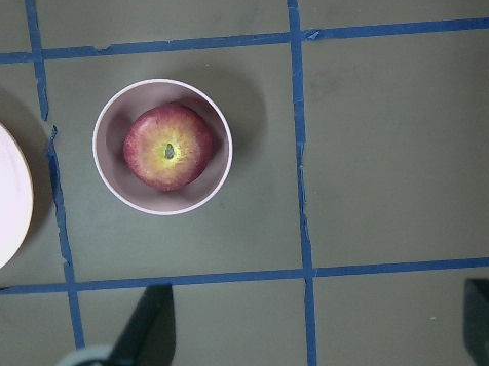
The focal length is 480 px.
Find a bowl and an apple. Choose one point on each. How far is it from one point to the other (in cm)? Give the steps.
Bowl: pixel (145, 94), depth ≈ 42.7 cm
Apple: pixel (167, 145), depth ≈ 39.3 cm
Gap in the image plane ≈ 5.2 cm
Depth gap = 42.7 - 39.3 = 3.4 cm
Total distance = √(gap in the image plane² + depth gap²) = √(5.2² + 3.4²) = 6.2 cm
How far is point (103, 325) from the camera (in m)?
0.50
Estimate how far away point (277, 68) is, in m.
0.45
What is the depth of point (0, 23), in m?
0.44
